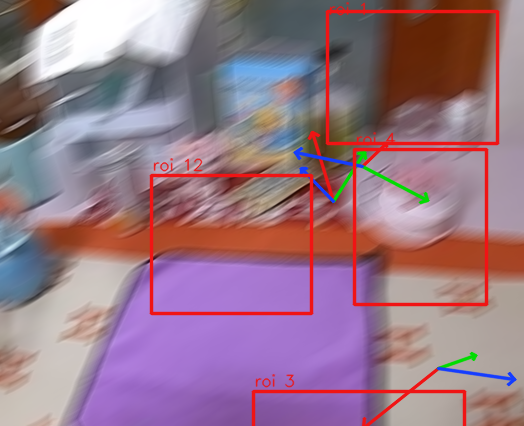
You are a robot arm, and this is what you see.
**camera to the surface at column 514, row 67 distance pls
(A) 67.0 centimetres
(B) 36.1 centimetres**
A

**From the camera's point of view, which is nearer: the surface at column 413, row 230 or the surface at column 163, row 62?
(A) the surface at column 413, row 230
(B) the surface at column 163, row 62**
A

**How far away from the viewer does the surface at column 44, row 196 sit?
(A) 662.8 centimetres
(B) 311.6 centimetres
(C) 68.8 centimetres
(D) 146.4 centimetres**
C

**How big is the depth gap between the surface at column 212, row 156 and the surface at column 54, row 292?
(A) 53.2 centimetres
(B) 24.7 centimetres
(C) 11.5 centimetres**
C

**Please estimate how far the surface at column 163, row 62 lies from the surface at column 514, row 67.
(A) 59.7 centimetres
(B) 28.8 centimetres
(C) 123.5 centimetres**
A

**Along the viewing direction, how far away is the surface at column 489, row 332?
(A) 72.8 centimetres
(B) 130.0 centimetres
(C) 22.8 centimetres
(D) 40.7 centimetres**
D

